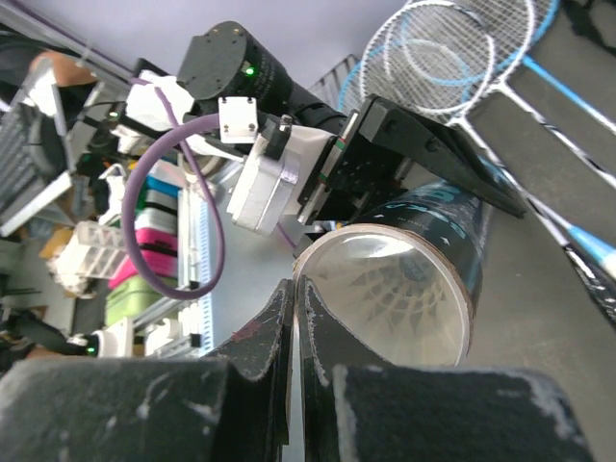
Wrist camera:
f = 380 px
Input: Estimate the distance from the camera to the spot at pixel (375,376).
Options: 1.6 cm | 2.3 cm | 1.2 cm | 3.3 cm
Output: 3.3 cm
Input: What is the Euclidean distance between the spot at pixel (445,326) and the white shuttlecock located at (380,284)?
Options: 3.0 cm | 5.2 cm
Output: 3.0 cm
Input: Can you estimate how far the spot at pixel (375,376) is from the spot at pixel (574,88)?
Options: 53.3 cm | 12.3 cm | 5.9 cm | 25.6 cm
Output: 53.3 cm
